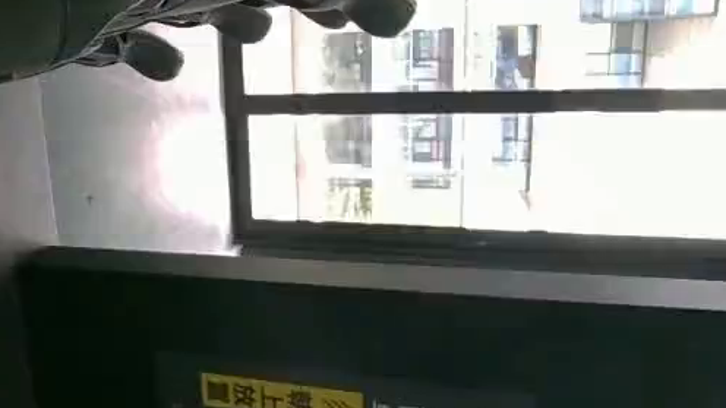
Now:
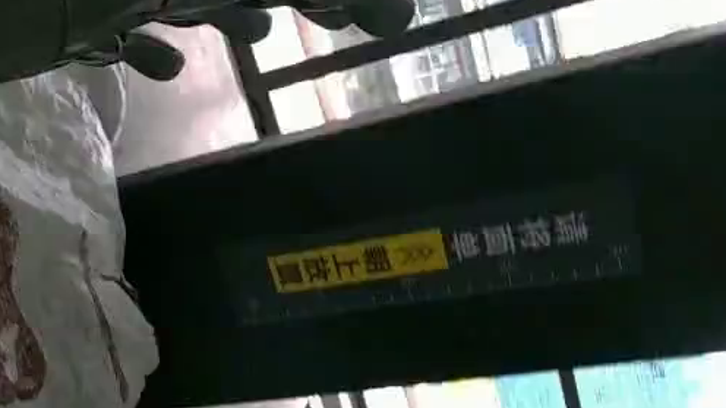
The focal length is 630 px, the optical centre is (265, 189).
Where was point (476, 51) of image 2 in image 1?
[454, 131]
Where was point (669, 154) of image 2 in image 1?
[575, 390]
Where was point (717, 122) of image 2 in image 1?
[621, 375]
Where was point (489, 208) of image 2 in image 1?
[411, 388]
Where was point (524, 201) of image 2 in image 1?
[443, 391]
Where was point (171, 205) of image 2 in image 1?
[125, 299]
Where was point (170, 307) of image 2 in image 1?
[100, 388]
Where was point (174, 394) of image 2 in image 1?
out of view
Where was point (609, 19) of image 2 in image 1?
[584, 127]
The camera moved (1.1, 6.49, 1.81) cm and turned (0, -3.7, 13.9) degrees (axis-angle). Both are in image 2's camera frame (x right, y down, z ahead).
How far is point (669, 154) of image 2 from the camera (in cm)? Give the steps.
Match in image 1: (575, 390)
Lens distortion: small
Corrected for the turn = (575, 390) rotated by (0, 3.7, -13.9) degrees = (668, 309)
Disparity in y = 309 - 154 = 155 px
Pixels from centre = 309 - 189 = 120 px
Depth = (focal length * move down - pixels from centre * move ahead) / disparity = (630 * 6.49 - 120 * 1.81) / 155 = (4088.7 - 217.2) / 155 = 3871.5 / 155 = 25.0 cm
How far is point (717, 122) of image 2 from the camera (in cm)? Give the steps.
Match in image 1: (621, 375)
Lens distortion: small
Corrected for the turn = (621, 375) rotated by (0, 3.7, -13.9) degrees = (713, 283)
Disparity in y = 283 - 122 = 161 px
Pixels from centre = 283 - 189 = 94 px
Depth = (focal length * move down - pixels from centre * move ahead) / disparity = (630 * 6.49 - 94 * 1.81) / 161 = (4088.7 - 170.14) / 161 = 3918.56 / 161 = 24.3 cm
